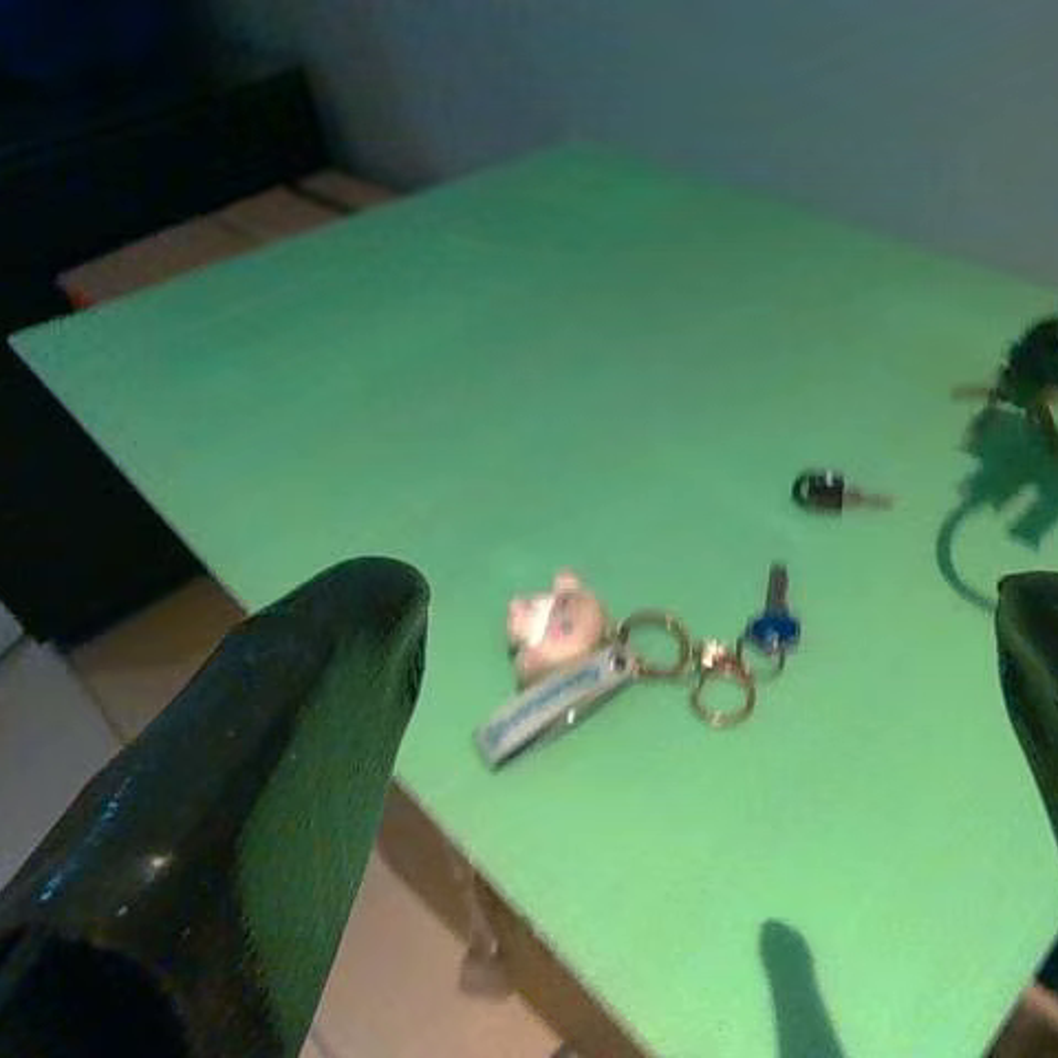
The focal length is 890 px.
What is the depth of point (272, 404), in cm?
46.1
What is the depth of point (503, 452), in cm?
42.6
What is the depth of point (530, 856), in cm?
27.8
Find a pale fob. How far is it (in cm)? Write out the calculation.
Pixel: (554, 627)
Endpoints: (511, 649), (597, 600)
Apparent size = sqrt((597 - 511)^2 + (649 - 600)^2) = 99 px
Real size: about 3.6 cm
Depth = focal length * real size / apparent size = 890 * 3.6 / 99 = 32.4 cm
